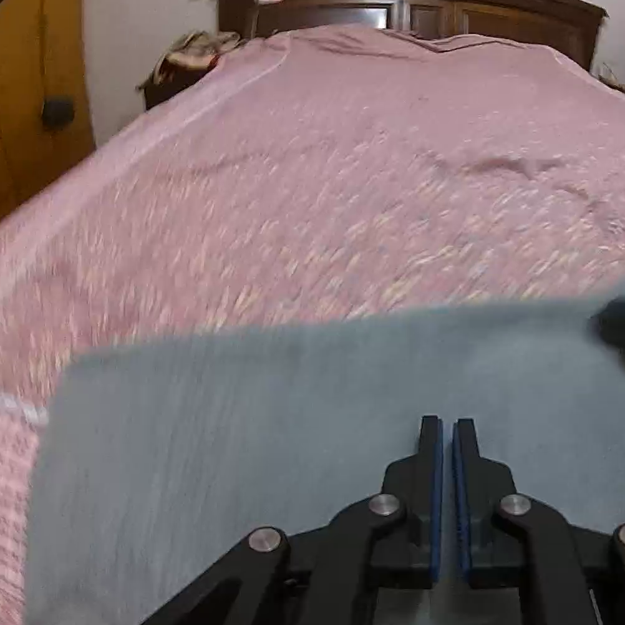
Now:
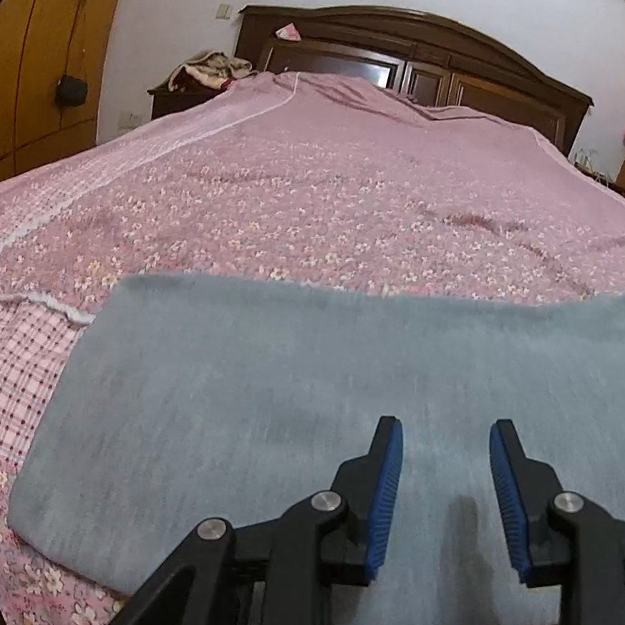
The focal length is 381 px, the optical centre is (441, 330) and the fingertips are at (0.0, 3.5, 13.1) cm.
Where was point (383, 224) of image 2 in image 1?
[384, 190]
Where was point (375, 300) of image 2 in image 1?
[370, 323]
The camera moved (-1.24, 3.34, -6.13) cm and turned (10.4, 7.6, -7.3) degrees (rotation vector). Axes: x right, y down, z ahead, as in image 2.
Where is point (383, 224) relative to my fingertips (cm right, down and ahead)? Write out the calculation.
Match in image 1: (384, 190)
Lens distortion: small
Corrected for the turn = (384, 190) rotated by (-10.4, -7.6, 7.3) degrees = (349, 253)
Shift in x = 349 - 383 = -34 px
Pixels from centre = 349 - 441 = -92 px
Depth = (focal length × move right - pixels from centre × move ahead) / shift = (381 × (-1.24) - (-92) × (-6.13)) / (-34) = (-472.44 - 563.96) / (-34) = -1036.4 / (-34) = 30.5 cm
Right of the camera ≈ -4.8 cm
Down from the camera ≈ -8.8 cm
Offset = (right, down, depth) - fingertips = (-4.8, -8.8, 30.5) - (0.0, 3.5, 13.1) = (-4.8, -12.3, 17.4) cm
Is that point where the fingertips would close? no
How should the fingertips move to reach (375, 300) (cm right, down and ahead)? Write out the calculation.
Match in image 1: (370, 323)
Lens distortion: small
Corrected for the turn = (370, 323) rotated by (-10.4, -7.6, 7.3) degrees = (312, 381)
Shift in y = 381 - 300 = 81 px
Pixels from centre = 381 - 330 = 51 px
Depth = (focal length × move down - pixels from centre × move ahead) / shift = (381 × 3.34 - 51 × (-6.13)) / 81 = (1272.54 - (-312.63)) / 81 = 1585.17 / 81 = 19.6 cm
Right of the camera = (x - centre x) × depth / focal length = (375 - 441) × 19.6 / 381 = -3.4 cm
Down from the camera = (y - centre y) × depth / focal length = (300 - 330) × 19.6 / 381 = -1.5 cm
Offset = (right, down, depth) - fingertips = (-3.4, -1.5, 19.6) - (0.0, 3.5, 13.1) = (-3.4, -5.0, 6.5) cm
Is that point where the fingertips would close? no
